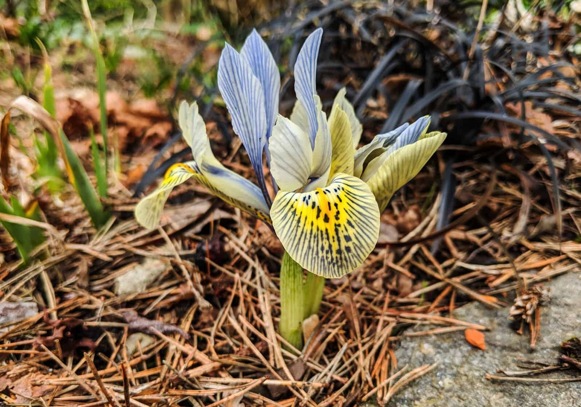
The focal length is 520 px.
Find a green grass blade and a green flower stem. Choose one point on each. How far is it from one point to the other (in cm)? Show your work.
Green grass blade: at (84, 185), depth ≈ 16.4 cm
Green flower stem: at (291, 301), depth ≈ 13.1 cm
Difference across the image ≈ 7.2 cm
Depth difference = 16.4 - 13.1 = 3.3 cm
Straight-line distance = √(difference across the image² + depth difference²) = √(7.2² + 3.3²) = 7.9 cm
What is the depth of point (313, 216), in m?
0.11
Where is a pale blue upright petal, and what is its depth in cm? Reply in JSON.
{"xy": [244, 106], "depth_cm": 11.9}
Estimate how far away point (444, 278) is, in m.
0.16
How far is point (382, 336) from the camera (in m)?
0.14
